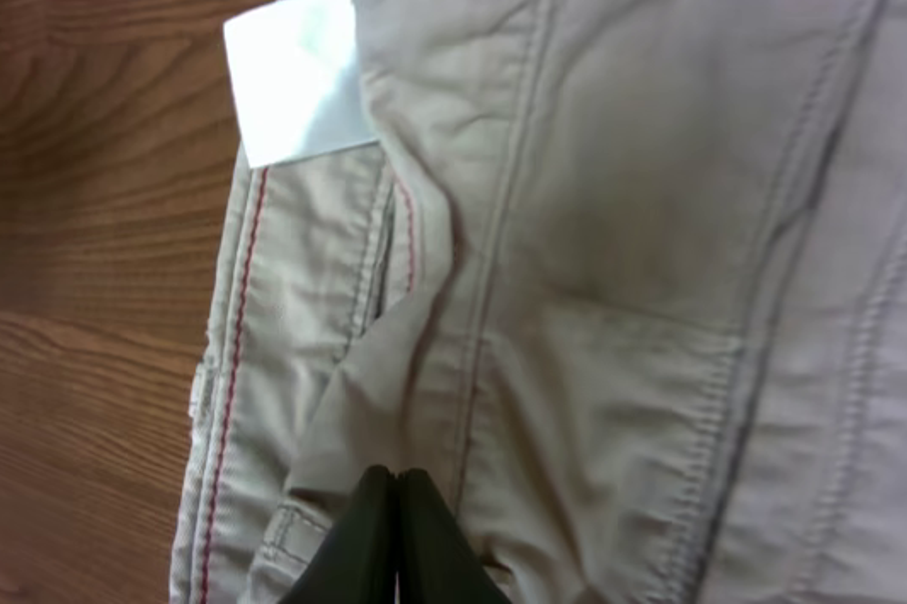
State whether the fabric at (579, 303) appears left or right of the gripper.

Right

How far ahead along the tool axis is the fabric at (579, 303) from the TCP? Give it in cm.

7.4cm

